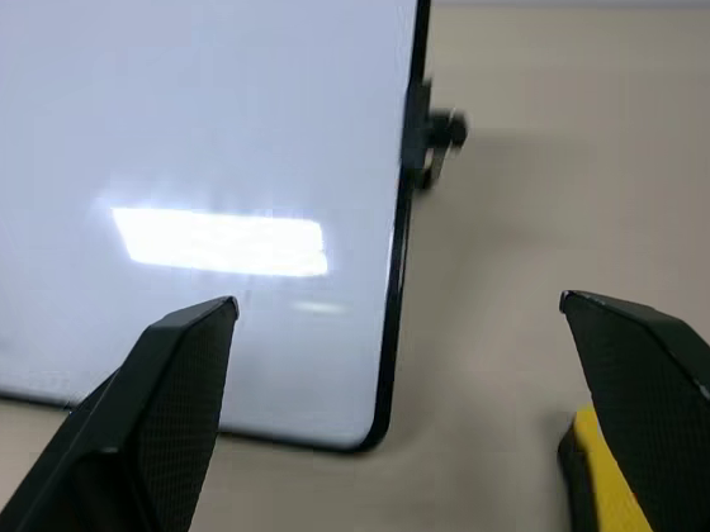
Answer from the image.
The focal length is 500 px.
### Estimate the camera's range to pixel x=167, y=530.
6.7 cm.

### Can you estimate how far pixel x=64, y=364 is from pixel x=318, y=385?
9.7 cm.

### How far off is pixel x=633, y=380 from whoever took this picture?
8.1 cm.

